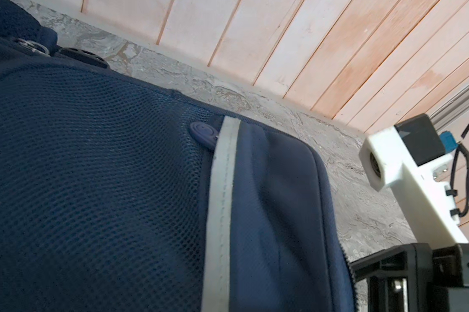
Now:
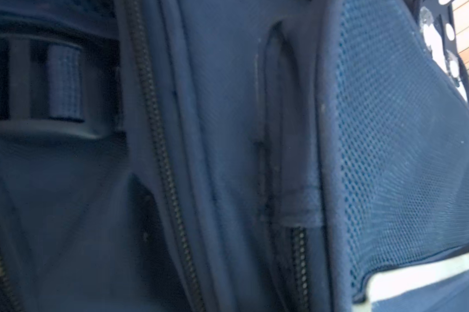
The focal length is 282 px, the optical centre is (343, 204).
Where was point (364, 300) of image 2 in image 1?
out of view
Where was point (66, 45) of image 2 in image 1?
out of view
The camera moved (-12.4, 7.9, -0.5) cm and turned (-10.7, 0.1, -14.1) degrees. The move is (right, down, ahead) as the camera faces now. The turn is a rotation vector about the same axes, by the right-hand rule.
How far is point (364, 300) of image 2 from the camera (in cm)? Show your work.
Match in image 1: out of view, so can't triangulate
Depth by eye ≈ 8.2 cm
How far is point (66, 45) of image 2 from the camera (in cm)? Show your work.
Match in image 1: out of view, so can't triangulate
Depth by eye ≈ 7.9 cm
